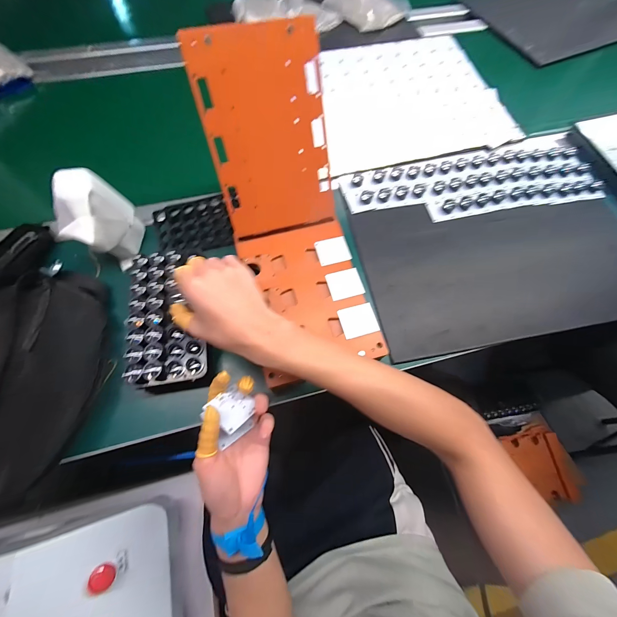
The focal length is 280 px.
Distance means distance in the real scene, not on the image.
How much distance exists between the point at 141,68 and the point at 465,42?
0.837 meters

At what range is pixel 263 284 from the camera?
1.344 feet

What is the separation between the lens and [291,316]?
39.0 centimetres

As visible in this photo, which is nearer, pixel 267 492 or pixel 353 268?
pixel 353 268

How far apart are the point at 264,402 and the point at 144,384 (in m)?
0.165

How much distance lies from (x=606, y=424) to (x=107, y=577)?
1.562m

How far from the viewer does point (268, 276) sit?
415 mm

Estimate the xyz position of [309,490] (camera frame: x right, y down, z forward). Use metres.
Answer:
(0.002, 0.362, 0.547)

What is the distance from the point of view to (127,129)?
69.9 centimetres

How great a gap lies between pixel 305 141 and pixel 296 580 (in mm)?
665

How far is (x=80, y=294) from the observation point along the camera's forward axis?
404 millimetres

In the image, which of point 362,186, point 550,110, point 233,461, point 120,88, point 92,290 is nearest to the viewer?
point 233,461

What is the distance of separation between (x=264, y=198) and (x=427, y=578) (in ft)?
2.035

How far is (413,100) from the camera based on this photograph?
599 mm

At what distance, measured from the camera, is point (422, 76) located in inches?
24.74

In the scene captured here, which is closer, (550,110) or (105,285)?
(105,285)

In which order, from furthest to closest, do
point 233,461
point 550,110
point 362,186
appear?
1. point 550,110
2. point 362,186
3. point 233,461

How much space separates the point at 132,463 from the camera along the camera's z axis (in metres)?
0.561

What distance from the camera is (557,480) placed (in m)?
0.760

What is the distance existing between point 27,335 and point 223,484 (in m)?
0.332

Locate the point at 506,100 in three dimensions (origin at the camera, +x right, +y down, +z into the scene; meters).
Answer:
(0.587, -0.617, 0.814)

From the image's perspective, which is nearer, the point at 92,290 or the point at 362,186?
the point at 92,290

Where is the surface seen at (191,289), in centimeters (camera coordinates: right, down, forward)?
(-12.3, -2.0, 28.9)
